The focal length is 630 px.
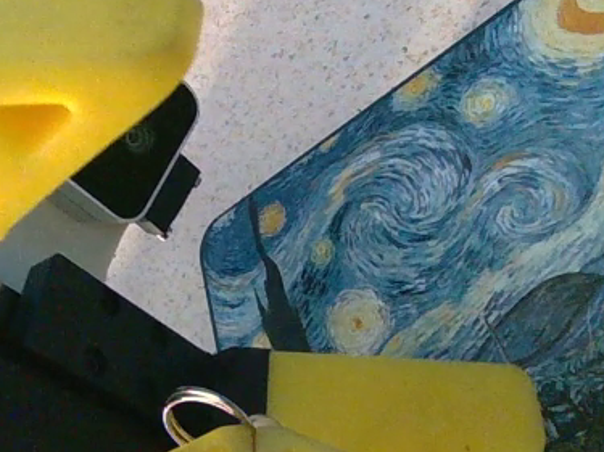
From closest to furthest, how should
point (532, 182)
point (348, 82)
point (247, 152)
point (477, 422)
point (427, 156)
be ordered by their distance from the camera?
1. point (477, 422)
2. point (532, 182)
3. point (427, 156)
4. point (348, 82)
5. point (247, 152)

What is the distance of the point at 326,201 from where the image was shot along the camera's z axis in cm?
21.8

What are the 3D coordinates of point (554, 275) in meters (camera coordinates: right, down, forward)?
(0.063, 0.013, 0.165)

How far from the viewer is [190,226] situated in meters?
0.384

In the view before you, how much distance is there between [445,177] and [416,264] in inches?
1.07

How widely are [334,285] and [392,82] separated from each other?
0.142 meters

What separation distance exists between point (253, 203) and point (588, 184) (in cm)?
11.8

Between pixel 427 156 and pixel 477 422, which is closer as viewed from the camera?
pixel 477 422

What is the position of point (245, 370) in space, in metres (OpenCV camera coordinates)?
(-0.013, 0.034, 0.146)

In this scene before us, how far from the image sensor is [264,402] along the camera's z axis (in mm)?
137

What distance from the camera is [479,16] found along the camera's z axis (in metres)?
0.290

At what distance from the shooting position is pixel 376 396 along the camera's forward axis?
0.124 metres

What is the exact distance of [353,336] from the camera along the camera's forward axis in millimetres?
198

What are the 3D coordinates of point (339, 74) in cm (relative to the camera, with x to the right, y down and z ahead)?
(1.9, -8.0, 33.6)

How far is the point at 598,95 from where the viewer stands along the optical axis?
16.9cm

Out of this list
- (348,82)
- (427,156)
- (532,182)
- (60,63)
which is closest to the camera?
(60,63)

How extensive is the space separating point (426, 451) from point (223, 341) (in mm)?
131

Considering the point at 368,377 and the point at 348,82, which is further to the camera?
the point at 348,82

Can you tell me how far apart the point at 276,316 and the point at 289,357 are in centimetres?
7.9

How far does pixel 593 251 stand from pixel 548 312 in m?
0.018

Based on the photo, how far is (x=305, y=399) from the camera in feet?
0.435

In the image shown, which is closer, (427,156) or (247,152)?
(427,156)

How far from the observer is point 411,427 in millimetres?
117
